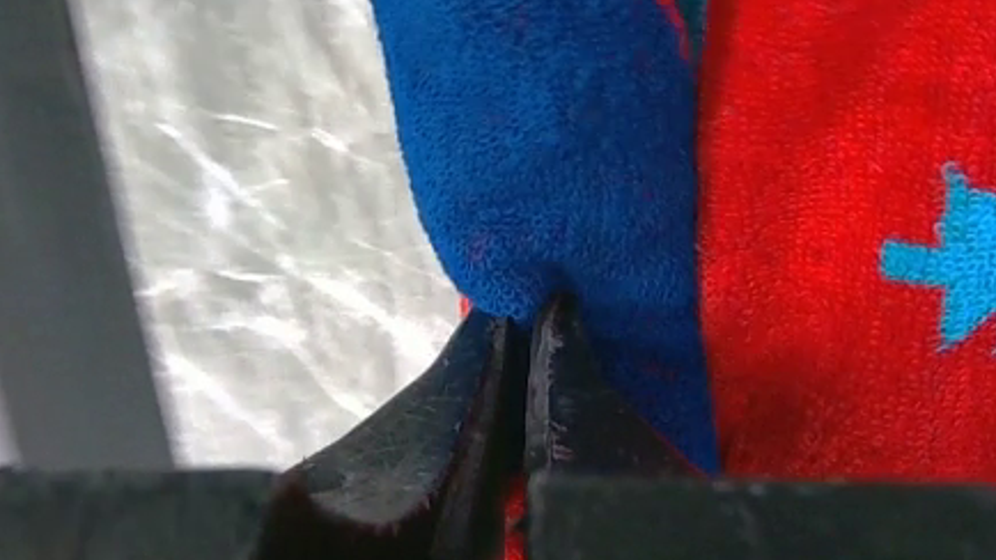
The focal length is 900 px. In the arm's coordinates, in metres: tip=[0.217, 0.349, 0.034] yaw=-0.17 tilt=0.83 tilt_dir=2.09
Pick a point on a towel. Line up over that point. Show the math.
Towel: pixel (866, 47)
Going straight down, the gripper lands at: (580, 286)
Error right in the picture: about 0.047 m
Error up in the picture: about 0.045 m
Picture right, in the arm's axes = (cos(yaw), sin(yaw)) = (cos(-0.17), sin(-0.17)) = (0.986, -0.169)
Picture up, in the arm's axes = (-sin(yaw), cos(yaw)) = (0.169, 0.986)
Move = error right * picture right + error up * picture up = 0.047 * (0.986, -0.169) + 0.045 * (0.169, 0.986) = (0.054, 0.036) m
Goal = tip + move = (0.217, 0.349) + (0.054, 0.036) = (0.271, 0.385) m
Distance to move = sqrt(0.054^2 + 0.036^2) = 0.065 m
Lined up before the move (within 0.02 m)? 0.065 >= 0.02, so no
